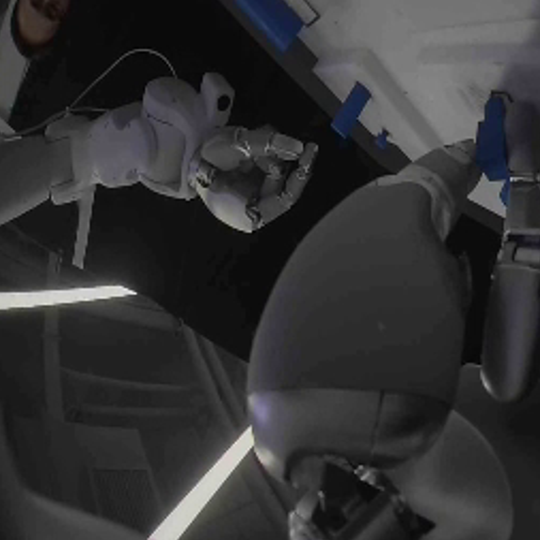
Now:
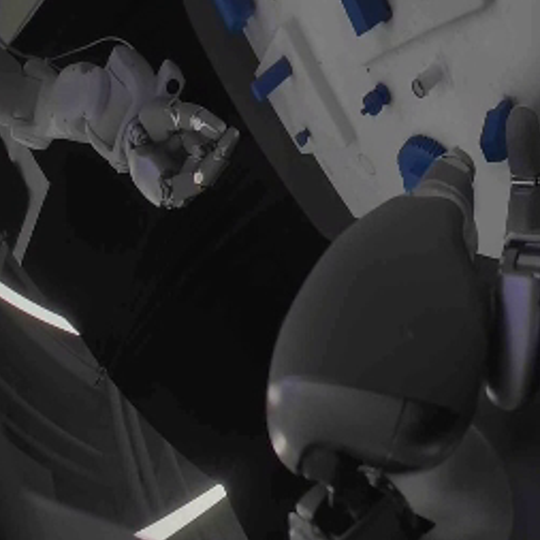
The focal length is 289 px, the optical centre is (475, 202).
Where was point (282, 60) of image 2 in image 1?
[358, 87]
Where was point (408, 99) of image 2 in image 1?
hidden
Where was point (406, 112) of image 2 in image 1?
hidden
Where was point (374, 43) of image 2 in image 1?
hidden
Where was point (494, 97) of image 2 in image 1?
out of view
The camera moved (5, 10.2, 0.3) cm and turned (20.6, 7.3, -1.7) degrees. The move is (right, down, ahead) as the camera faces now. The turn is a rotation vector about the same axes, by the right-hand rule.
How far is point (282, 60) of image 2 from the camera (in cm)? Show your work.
Match in image 1: (358, 87)
Lens distortion: too large to triangulate
Depth by eye ≈ 21.2 cm
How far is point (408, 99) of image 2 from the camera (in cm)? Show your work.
Match in image 1: hidden, so can't triangulate
Depth by eye ≈ 18.5 cm
